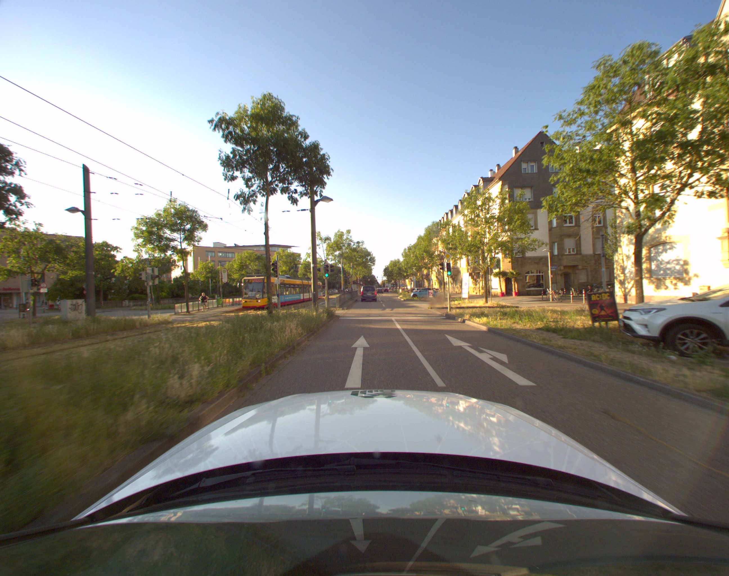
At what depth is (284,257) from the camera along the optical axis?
4386 centimetres

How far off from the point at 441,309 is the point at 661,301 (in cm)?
1254

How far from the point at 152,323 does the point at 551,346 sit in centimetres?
1806

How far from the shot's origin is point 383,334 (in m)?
9.23

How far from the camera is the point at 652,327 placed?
6.03 meters

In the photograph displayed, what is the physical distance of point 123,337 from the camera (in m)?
10.9

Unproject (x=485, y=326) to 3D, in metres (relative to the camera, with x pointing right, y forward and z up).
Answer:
(4.23, 10.00, -1.44)

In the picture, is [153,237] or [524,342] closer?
[524,342]

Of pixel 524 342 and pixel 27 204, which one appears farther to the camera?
pixel 27 204

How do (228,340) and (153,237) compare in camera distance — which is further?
(153,237)

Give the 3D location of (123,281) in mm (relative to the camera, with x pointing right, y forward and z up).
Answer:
(-34393, 38121, 724)

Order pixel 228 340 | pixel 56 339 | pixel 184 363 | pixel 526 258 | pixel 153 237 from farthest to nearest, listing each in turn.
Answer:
pixel 526 258 > pixel 153 237 > pixel 56 339 > pixel 228 340 > pixel 184 363

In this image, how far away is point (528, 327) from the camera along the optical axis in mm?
9661

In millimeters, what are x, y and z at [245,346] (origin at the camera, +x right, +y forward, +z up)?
(-2764, 6063, -1328)

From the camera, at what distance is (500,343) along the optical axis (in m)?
7.39

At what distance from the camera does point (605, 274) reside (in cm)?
833

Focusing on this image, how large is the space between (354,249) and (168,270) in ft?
75.5

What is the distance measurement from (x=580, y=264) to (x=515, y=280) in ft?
26.4

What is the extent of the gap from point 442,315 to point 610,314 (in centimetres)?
800

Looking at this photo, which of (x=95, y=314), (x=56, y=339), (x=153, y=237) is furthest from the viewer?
(x=153, y=237)

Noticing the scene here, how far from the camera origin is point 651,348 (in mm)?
5944

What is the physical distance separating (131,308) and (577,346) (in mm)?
46449

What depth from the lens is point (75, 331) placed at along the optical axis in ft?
36.5
